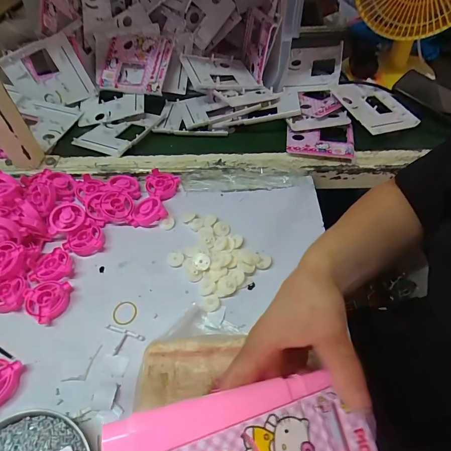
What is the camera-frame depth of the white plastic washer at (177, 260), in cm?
43.2
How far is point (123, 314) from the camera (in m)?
0.387
